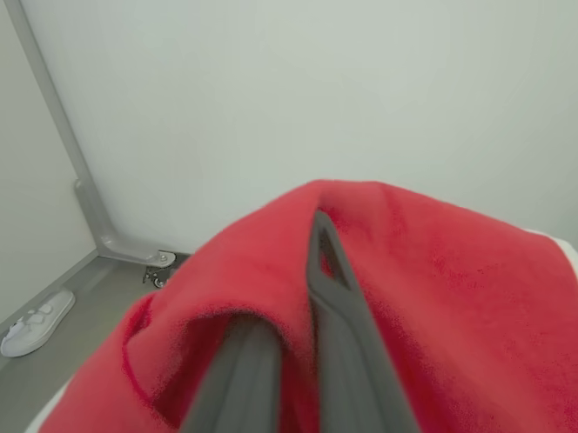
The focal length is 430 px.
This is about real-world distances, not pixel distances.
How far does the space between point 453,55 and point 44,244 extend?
0.803m

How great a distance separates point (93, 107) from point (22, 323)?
44.7 centimetres

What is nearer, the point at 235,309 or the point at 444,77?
the point at 235,309

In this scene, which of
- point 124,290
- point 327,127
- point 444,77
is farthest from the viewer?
point 124,290

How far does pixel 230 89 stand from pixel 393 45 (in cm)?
26.7

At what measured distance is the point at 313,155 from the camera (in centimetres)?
70.8

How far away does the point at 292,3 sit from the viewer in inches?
23.28

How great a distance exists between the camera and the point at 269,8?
0.606 metres

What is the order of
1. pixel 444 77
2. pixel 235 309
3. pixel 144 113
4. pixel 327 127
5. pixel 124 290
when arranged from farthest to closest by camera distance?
pixel 124 290 > pixel 144 113 > pixel 327 127 > pixel 444 77 > pixel 235 309

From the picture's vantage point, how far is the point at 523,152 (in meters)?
0.587

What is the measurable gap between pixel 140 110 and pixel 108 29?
0.478 feet

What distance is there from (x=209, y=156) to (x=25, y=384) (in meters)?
0.528

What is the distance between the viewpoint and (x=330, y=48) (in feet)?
1.987

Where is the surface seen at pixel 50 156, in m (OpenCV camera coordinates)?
(-0.474, -0.119, 0.838)

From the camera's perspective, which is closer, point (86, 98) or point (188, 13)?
point (188, 13)

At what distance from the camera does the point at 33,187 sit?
81.2cm

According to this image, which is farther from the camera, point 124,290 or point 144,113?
point 124,290

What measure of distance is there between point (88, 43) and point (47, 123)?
0.189 meters

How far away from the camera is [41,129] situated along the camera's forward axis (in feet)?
2.674

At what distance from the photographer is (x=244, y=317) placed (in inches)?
3.07

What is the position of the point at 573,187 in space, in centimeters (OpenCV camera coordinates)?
(38.3, -3.9, 58.9)

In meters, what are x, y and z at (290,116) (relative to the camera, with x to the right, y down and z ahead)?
(0.001, -0.159, 0.686)

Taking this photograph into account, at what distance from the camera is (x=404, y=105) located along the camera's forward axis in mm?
612
